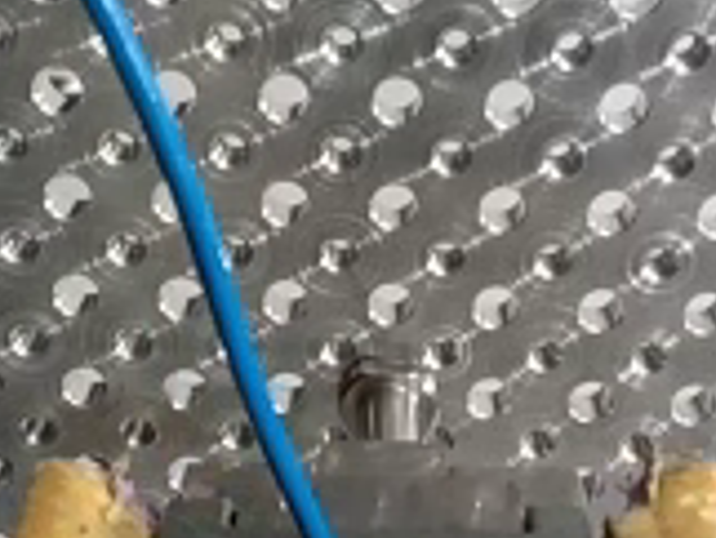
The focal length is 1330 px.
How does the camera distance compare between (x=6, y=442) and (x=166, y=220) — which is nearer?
(x=166, y=220)

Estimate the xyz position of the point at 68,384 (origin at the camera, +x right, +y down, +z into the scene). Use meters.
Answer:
(-0.057, 0.023, 0.263)

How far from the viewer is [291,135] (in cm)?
23.8

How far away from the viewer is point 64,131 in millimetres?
239

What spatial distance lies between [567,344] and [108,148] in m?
0.093

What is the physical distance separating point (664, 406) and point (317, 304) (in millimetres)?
71

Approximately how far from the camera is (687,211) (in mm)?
243

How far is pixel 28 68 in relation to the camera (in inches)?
9.22

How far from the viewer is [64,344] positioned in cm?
25.7

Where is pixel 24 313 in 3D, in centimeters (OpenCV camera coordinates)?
(-6.3, 0.8, 25.5)

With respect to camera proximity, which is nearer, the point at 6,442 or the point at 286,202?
the point at 286,202

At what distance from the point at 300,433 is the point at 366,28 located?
83mm

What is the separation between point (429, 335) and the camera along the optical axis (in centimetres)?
25.4

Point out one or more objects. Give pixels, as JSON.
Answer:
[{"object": "blue cable", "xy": [180, 197]}]

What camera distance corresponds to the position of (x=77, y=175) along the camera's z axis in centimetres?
24.3

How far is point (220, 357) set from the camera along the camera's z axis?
0.845 ft

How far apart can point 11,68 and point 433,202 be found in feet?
0.255
